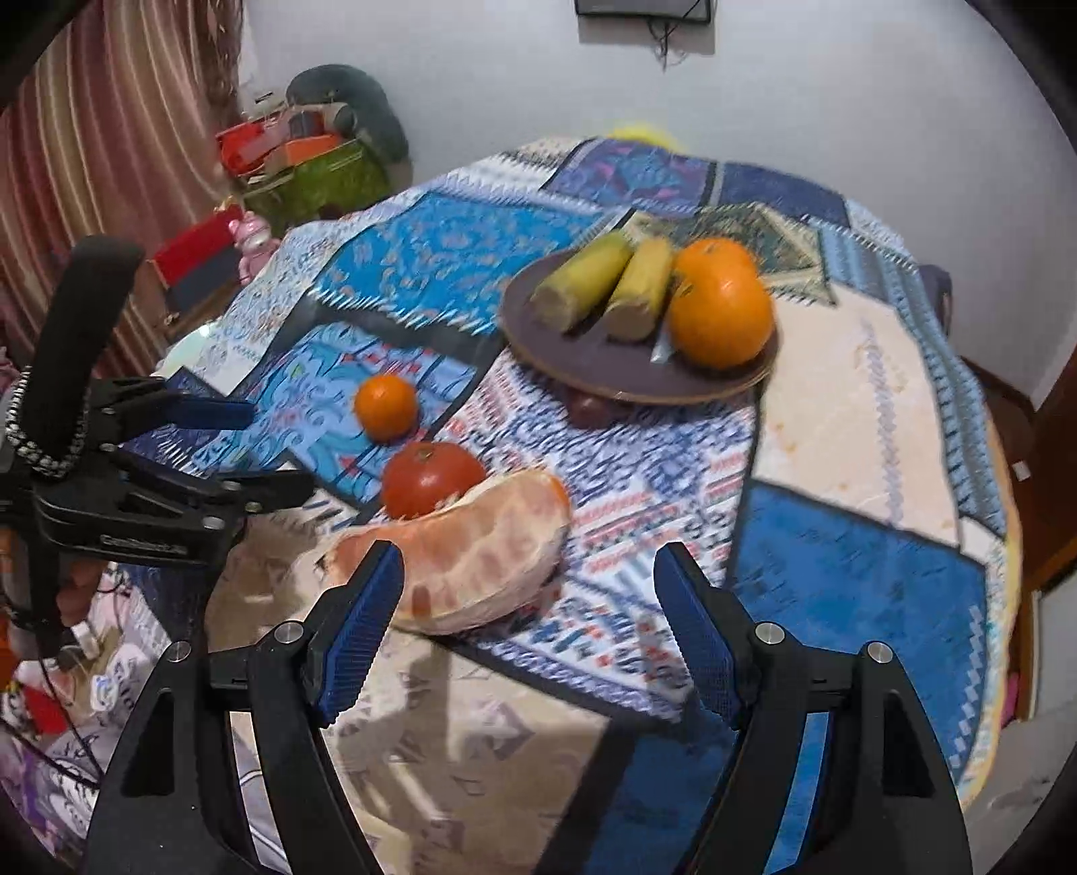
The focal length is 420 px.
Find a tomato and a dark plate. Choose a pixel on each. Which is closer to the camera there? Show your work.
Tomato: at (428, 475), depth ≈ 16.3 cm
Dark plate: at (589, 363), depth ≈ 24.8 cm
Compare the depths: 16.3 < 24.8
Closer: tomato
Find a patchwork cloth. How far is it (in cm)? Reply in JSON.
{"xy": [843, 497], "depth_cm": 18.1}
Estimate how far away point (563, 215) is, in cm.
42.6
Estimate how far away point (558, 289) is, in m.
0.245
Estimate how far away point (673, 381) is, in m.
0.233
